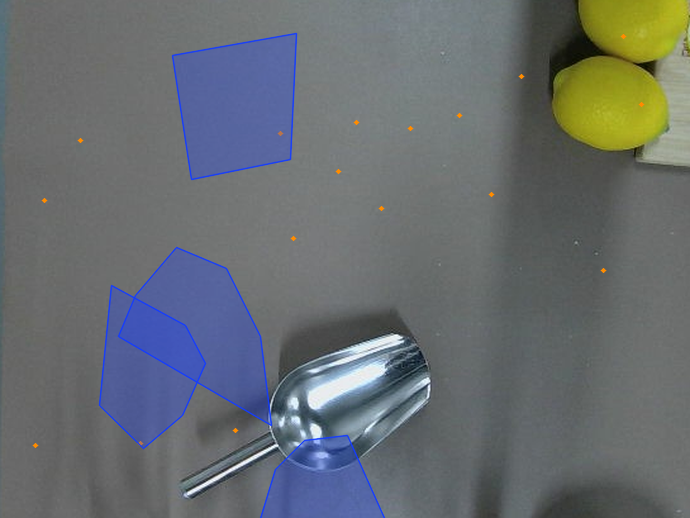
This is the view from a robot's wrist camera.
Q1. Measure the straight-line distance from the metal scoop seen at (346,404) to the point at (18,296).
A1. I'd say 33.0 cm.

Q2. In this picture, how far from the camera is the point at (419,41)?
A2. It's 50.0 cm away.

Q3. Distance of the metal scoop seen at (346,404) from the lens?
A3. 51.3 cm.

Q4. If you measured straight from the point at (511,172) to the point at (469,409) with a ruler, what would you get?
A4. ~21.5 cm

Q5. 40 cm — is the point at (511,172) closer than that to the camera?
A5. no

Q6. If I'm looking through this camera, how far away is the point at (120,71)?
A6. 52.7 cm, roughly.

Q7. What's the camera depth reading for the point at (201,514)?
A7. 56.7 cm from the camera.

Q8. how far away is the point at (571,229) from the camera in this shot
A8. Its depth is about 50.5 cm.

